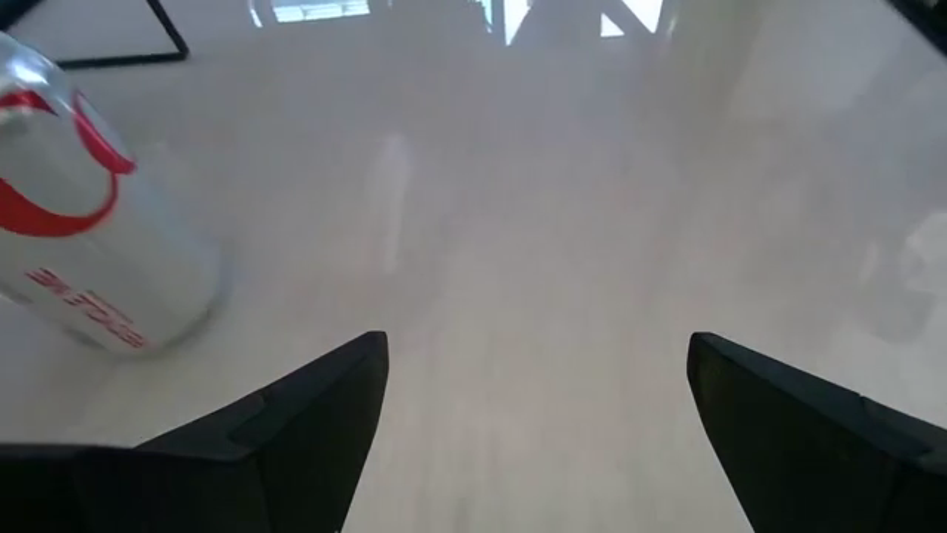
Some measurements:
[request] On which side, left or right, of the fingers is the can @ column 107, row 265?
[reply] left
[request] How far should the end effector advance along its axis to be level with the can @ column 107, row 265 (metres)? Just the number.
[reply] 0.06
